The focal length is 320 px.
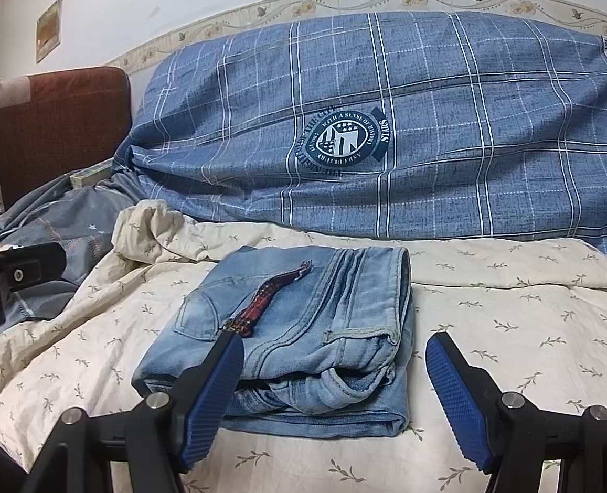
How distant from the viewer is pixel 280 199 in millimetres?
528

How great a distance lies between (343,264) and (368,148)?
0.252 m

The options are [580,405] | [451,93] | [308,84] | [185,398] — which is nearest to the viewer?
[185,398]

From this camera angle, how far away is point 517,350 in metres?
0.232

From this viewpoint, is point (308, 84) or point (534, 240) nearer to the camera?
point (534, 240)

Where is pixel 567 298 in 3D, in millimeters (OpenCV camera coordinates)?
(289, 57, 264)

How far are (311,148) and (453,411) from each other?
0.477 meters

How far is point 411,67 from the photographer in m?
0.463

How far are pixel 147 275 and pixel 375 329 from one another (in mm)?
400

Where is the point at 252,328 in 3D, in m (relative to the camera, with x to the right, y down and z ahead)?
(-0.042, 0.066, 0.253)

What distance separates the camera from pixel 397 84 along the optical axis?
477 mm

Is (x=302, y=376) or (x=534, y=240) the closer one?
(x=302, y=376)

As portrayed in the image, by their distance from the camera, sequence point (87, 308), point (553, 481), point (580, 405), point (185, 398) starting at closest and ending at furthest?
1. point (185, 398)
2. point (553, 481)
3. point (580, 405)
4. point (87, 308)

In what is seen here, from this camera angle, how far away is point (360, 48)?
49.0cm

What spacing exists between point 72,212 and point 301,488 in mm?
605

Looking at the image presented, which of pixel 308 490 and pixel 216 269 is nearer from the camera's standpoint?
pixel 308 490

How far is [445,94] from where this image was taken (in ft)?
1.481

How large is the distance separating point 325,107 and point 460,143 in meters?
0.238

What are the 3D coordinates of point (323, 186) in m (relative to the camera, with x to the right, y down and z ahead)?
(0.031, -0.094, 0.499)

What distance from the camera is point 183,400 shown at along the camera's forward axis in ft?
0.253

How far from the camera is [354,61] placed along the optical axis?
1.623ft

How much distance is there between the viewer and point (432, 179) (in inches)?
17.59

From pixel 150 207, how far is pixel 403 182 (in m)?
0.413
